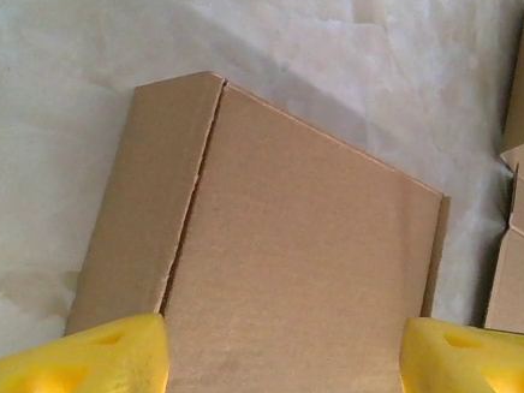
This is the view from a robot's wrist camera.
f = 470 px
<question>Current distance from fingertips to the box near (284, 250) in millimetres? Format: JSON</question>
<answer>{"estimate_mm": 65}</answer>
